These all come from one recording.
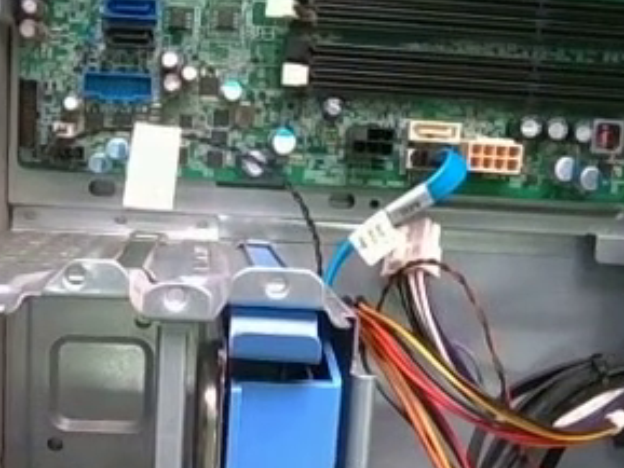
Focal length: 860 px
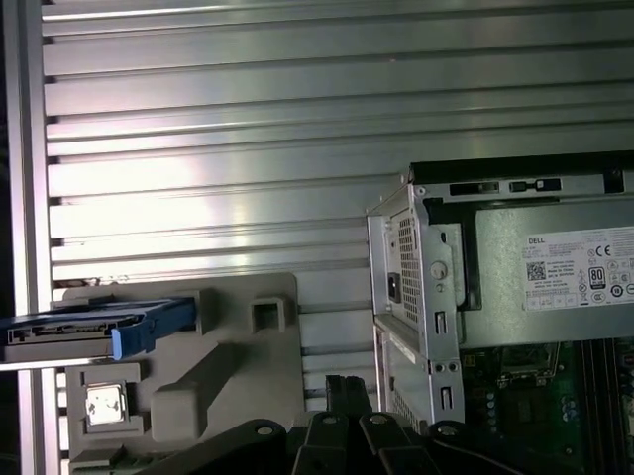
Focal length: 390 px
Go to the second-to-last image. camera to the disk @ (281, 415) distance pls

6.2 inches

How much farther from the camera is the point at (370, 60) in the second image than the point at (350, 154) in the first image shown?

3.5 inches

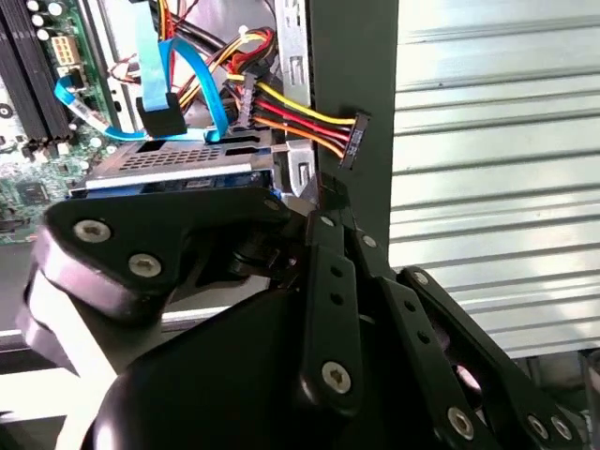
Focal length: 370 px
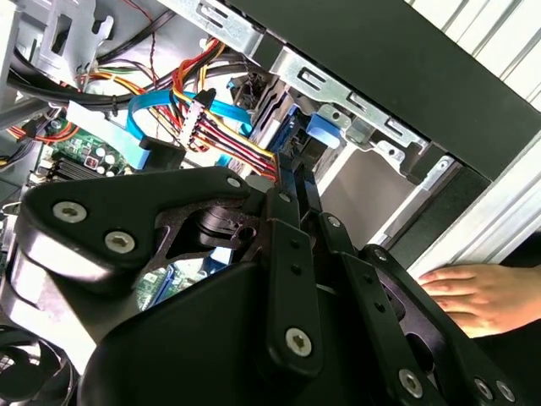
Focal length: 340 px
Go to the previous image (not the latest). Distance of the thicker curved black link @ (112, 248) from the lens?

2.8 inches

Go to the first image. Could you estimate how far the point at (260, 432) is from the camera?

6.2 inches

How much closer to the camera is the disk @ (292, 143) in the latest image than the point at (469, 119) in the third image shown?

7.0 inches

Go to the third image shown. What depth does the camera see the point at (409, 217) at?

15.7 inches

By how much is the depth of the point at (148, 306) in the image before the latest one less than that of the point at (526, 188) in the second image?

5.5 inches

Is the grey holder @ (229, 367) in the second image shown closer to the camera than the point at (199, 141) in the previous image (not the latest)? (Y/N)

N

